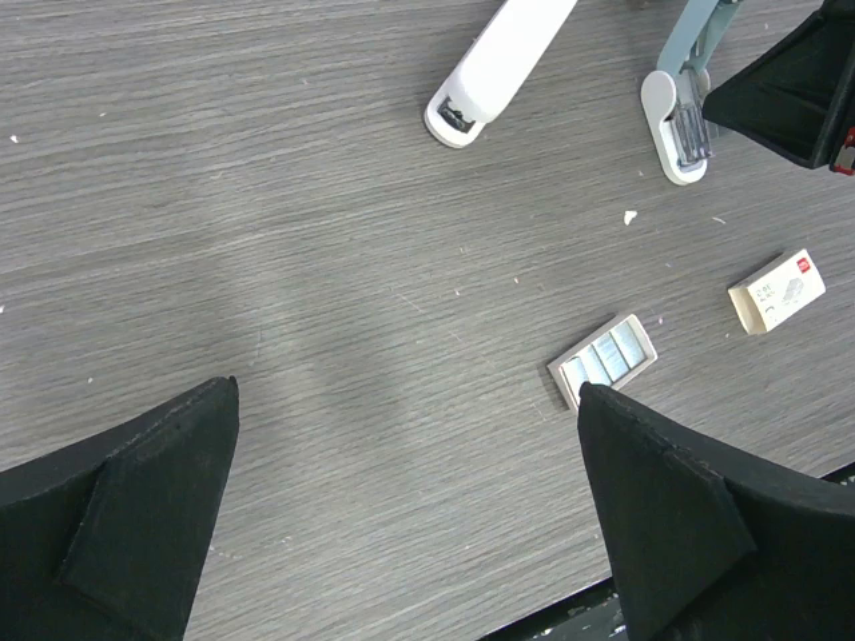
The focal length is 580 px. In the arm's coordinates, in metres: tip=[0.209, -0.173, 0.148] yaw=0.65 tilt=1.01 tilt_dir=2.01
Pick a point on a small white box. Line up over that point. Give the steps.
Small white box: pixel (784, 286)
Where the gripper would land: (325, 388)
Error right in the image ≈ 0.272 m
Error up in the image ≈ 0.058 m
Image right, in the arm's axes = (cos(yaw), sin(yaw)) = (cos(0.65), sin(0.65)) = (0.796, 0.605)
Image up, in the arm's axes = (-sin(yaw), cos(yaw)) = (-0.605, 0.796)
Move = error right × image right + error up × image up = 0.272 × (0.796, 0.605) + 0.058 × (-0.605, 0.796) = (0.181, 0.211) m
Goal = tip + move = (0.209, -0.173) + (0.181, 0.211) = (0.390, 0.038) m
Distance to move = √(0.181² + 0.211²) = 0.278 m
Lined up already (within 0.02 m)? 0.278 ≥ 0.02, so no
